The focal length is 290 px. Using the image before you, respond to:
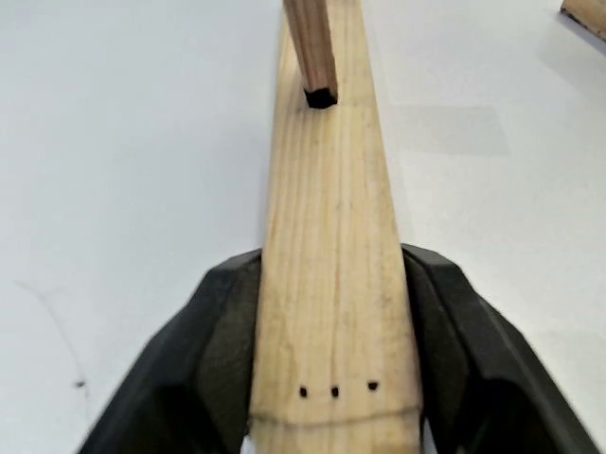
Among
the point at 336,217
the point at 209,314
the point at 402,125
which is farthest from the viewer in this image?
the point at 402,125

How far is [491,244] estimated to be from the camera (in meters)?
0.11

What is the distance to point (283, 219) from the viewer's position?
9.2 cm

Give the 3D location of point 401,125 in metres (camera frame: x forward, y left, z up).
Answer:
(0.135, -0.043, 0.055)

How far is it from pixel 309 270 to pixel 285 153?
1.85 inches

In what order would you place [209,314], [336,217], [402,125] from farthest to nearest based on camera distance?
[402,125] > [336,217] > [209,314]

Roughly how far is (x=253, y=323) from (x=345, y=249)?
33mm

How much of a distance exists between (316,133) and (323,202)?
0.03 metres

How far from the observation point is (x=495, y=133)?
0.13m

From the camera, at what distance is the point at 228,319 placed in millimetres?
64

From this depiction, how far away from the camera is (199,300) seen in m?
0.07

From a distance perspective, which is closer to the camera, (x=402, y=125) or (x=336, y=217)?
(x=336, y=217)

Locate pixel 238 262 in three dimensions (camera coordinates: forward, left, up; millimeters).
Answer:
(80, 20, -6)

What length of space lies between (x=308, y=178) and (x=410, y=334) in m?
0.06

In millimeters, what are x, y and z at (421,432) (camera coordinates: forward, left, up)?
(66, -26, -44)

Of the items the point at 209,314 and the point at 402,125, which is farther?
the point at 402,125

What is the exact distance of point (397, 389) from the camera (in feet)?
0.22

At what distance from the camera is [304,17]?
0.09 m

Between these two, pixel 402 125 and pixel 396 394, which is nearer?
pixel 396 394

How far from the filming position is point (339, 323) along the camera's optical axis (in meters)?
0.07

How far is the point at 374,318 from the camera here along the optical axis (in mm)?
75

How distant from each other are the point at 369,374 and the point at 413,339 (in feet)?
0.05

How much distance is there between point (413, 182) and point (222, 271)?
0.09 meters
